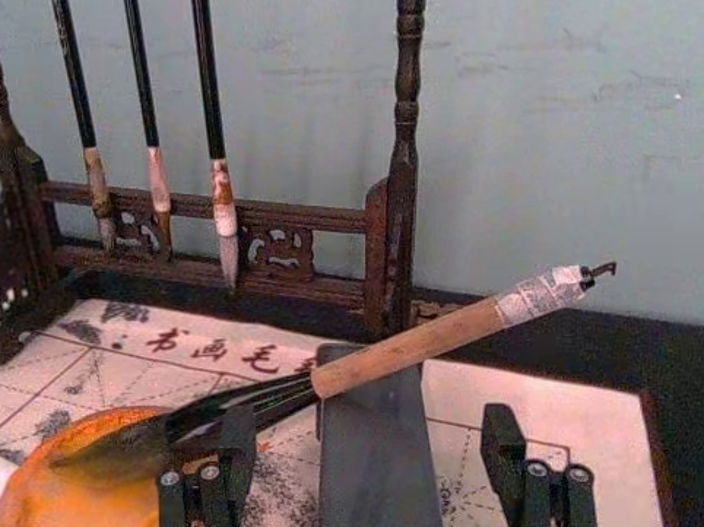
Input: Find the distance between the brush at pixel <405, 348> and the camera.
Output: About 0.233 metres
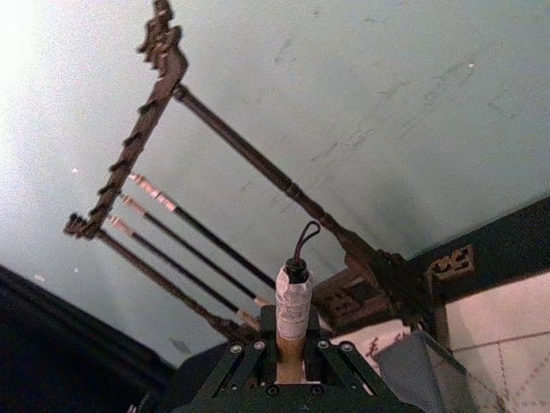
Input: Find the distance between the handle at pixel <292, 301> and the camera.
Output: About 0.138 metres
